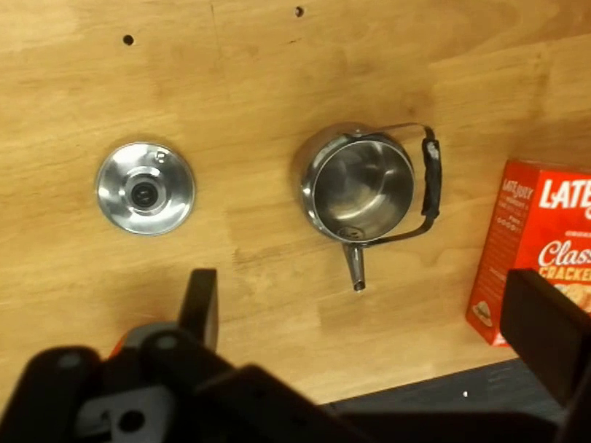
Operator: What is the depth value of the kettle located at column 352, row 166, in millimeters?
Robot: 550 millimeters.
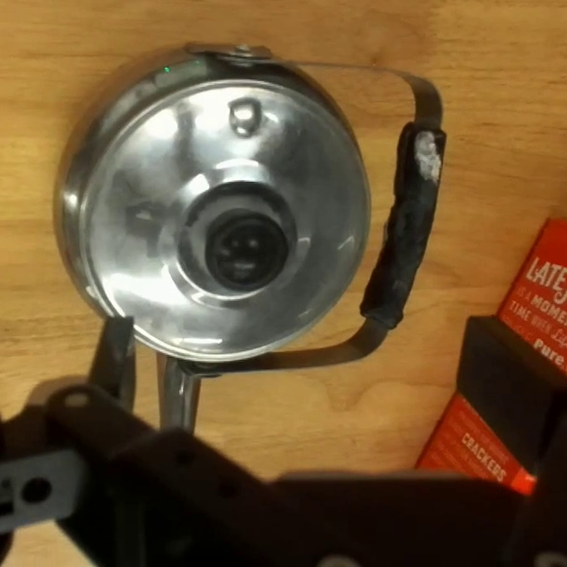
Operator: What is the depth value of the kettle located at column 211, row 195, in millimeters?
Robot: 190 millimeters.
